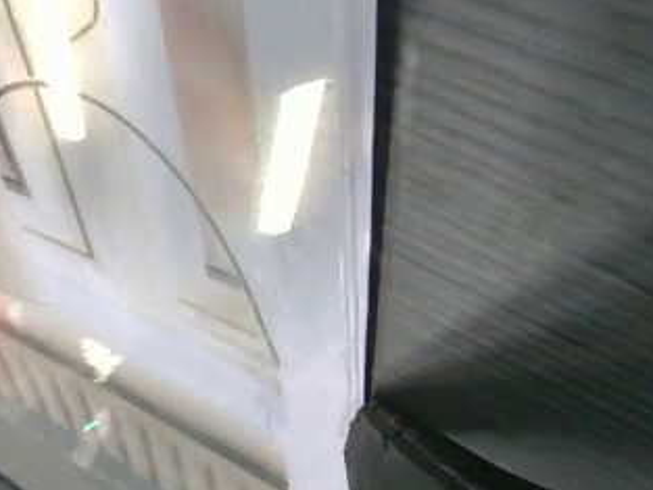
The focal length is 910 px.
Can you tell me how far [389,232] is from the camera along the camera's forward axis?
120 mm

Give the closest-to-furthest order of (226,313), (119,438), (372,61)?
(372,61), (226,313), (119,438)

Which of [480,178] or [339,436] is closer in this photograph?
[480,178]

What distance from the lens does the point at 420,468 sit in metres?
0.117

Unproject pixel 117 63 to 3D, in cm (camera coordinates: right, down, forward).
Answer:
(-2.9, -2.5, 12.5)

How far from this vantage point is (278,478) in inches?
7.49

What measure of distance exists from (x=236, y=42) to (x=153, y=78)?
1.8 centimetres

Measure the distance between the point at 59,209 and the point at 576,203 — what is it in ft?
0.315

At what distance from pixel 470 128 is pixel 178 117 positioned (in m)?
0.044

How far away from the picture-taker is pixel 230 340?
0.161 m

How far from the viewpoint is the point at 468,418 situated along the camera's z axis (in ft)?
0.454

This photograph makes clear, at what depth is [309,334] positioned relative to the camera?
0.146 meters

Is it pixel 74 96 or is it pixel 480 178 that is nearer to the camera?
pixel 480 178

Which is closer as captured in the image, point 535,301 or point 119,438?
point 535,301

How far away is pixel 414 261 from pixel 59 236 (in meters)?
0.080

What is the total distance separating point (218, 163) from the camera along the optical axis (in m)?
0.129

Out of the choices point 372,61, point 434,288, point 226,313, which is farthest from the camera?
point 226,313

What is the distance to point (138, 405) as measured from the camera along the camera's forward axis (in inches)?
8.16

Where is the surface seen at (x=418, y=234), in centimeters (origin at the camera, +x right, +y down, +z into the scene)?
(1.1, -0.1, 11.8)

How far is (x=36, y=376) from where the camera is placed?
23.3 centimetres

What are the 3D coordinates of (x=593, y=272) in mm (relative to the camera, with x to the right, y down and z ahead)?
(28, 3, 107)

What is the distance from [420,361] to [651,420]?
0.102ft
